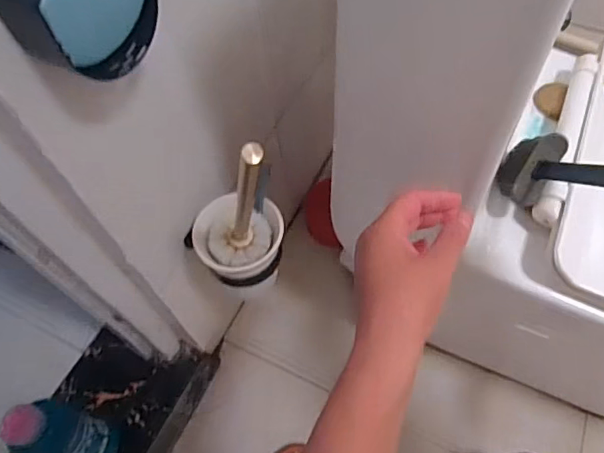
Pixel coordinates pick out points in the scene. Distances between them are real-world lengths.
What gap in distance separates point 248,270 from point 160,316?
0.674ft

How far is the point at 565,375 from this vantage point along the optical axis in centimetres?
80.0

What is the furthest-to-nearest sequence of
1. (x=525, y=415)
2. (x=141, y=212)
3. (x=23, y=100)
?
1. (x=525, y=415)
2. (x=141, y=212)
3. (x=23, y=100)

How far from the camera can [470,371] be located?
82.2 cm

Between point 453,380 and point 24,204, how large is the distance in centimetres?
66.4

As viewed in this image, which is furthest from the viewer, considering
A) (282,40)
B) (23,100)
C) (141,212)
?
(282,40)

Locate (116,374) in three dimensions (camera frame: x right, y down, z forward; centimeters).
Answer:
(-27.9, 22.1, 81.1)

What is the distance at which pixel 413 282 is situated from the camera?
0.955ft

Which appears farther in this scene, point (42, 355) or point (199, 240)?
point (42, 355)

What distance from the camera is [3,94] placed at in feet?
1.102

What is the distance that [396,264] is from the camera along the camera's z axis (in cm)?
30.2

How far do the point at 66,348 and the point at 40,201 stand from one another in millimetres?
660

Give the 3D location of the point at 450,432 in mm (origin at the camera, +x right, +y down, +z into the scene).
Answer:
(231, 313, 776)

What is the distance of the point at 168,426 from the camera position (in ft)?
2.541

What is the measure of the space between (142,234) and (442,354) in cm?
54.1

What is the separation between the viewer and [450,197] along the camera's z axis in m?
0.348

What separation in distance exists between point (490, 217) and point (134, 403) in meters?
0.585

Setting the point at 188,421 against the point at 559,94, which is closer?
the point at 559,94

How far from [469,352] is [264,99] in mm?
535

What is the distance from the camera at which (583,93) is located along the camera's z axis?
1.746 ft

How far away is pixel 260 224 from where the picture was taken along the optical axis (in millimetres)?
589

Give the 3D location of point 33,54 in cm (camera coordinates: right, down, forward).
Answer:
(-17.8, -11.6, 33.5)

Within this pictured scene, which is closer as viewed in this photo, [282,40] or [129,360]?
[282,40]
